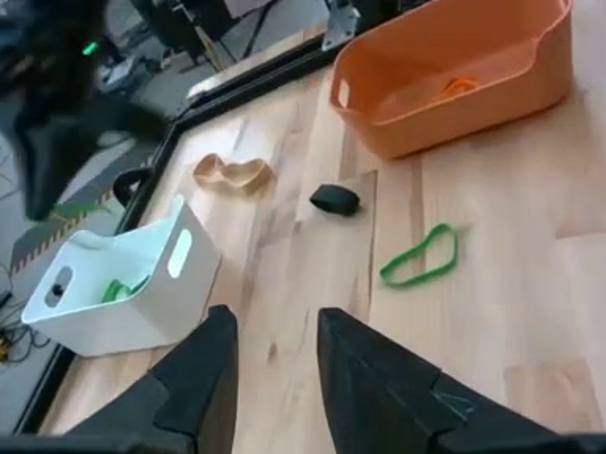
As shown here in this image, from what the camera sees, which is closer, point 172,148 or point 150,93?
point 172,148

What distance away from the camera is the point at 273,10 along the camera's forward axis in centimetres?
371.4

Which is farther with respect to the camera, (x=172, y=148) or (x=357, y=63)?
(x=172, y=148)

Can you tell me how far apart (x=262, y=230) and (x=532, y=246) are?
0.265 meters

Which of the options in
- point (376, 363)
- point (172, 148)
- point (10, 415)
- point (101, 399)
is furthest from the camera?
point (10, 415)

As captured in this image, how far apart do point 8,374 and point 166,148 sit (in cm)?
210.4

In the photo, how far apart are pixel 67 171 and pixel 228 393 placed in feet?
1.107

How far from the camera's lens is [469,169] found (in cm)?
46.2

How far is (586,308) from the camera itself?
1.083 feet

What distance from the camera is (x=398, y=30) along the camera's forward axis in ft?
1.805

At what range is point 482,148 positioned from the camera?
47.2 centimetres

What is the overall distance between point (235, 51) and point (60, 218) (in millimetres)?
1672

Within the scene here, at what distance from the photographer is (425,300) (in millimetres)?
388

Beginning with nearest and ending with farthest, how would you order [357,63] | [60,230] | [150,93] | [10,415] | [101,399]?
[101,399], [357,63], [10,415], [60,230], [150,93]

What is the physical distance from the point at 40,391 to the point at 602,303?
0.513m

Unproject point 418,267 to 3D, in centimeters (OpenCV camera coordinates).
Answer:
(8.8, 3.1, 41.2)

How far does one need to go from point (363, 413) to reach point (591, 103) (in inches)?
17.66

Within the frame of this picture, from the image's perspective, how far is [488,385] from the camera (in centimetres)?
32.3

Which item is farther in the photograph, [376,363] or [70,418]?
[70,418]

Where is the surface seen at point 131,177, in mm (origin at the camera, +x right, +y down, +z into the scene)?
(-268, -78, 775)

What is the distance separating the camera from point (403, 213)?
464 mm

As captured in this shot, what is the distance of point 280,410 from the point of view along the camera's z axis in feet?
1.240

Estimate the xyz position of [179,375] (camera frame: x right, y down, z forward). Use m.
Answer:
(-0.018, 0.021, 0.071)
